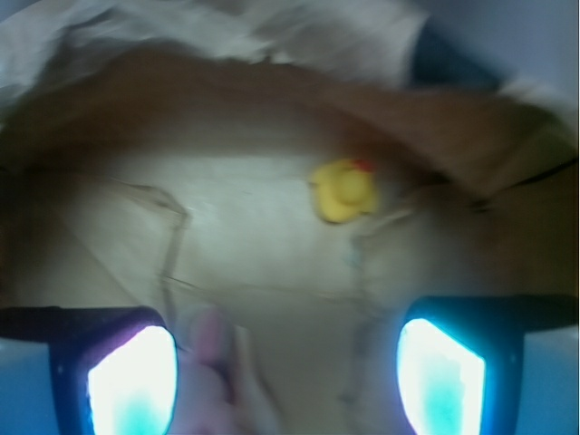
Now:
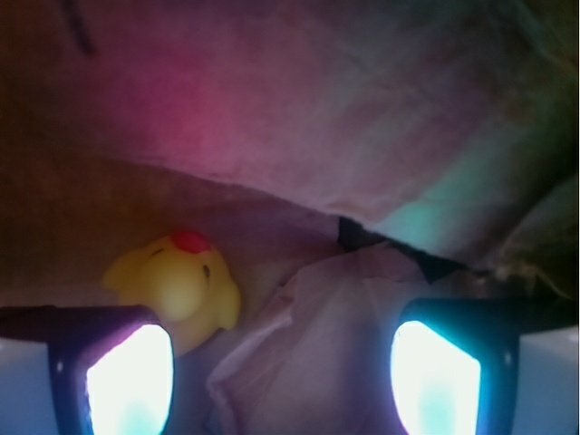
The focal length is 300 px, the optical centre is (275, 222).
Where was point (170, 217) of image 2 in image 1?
[342, 147]
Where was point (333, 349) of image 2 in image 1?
[418, 236]
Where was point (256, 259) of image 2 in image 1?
[385, 179]
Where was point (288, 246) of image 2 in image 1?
[405, 174]
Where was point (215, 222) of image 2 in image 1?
[365, 153]
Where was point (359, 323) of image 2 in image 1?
[437, 226]
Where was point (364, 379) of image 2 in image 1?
[432, 255]
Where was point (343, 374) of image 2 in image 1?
[420, 250]
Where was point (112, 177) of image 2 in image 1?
[317, 121]
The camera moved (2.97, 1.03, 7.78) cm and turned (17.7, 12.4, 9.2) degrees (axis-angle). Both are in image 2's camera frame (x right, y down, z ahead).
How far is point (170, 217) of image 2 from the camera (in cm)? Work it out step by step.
In image 1: (342, 147)
Lens distortion: small
With the camera's turn undone = (342, 147) rotated by (-17.7, -12.4, -9.2) degrees = (270, 238)
Shift in x = 270 - 170 = 100 px
Pixels from centre = 270 - 275 = -5 px
Depth = (focal length × move right - pixels from centre × move ahead) / shift = (300 × 2.97 - (-5) × 7.78) / 100 = (891 - (-38.9)) / 100 = 929.9 / 100 = 9.3 cm
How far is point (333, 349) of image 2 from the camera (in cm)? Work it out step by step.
In image 1: (418, 236)
Lens distortion: small
With the camera's turn undone = (418, 236) rotated by (-17.7, -12.4, -9.2) degrees = (357, 310)
Shift in y = 310 - 349 = -39 px
Pixels from centre = 310 - 222 = 88 px
Depth = (focal length × move down - pixels from centre × move ahead) / shift = (300 × 1.03 - 88 × 7.78) / (-39) = (309 - 684.64) / (-39) = -375.64 / (-39) = 9.6 cm
